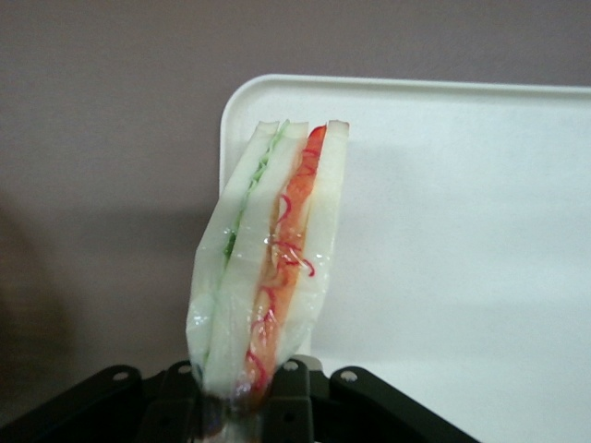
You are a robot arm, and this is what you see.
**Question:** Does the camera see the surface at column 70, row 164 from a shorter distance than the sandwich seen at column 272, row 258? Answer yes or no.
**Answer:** No.

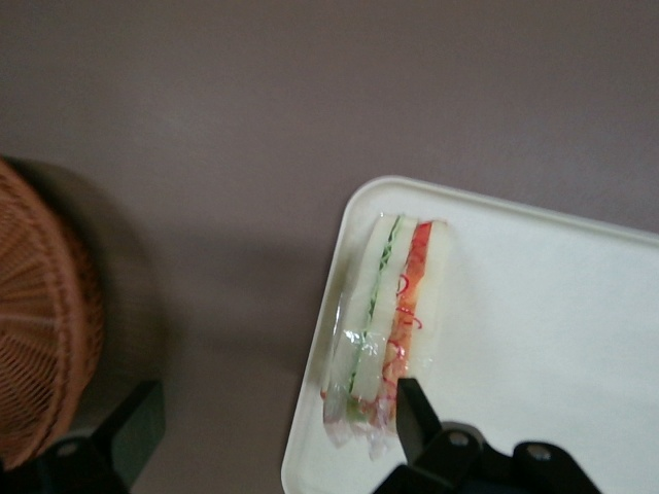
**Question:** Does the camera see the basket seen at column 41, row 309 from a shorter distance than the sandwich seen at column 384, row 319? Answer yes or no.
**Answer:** No.

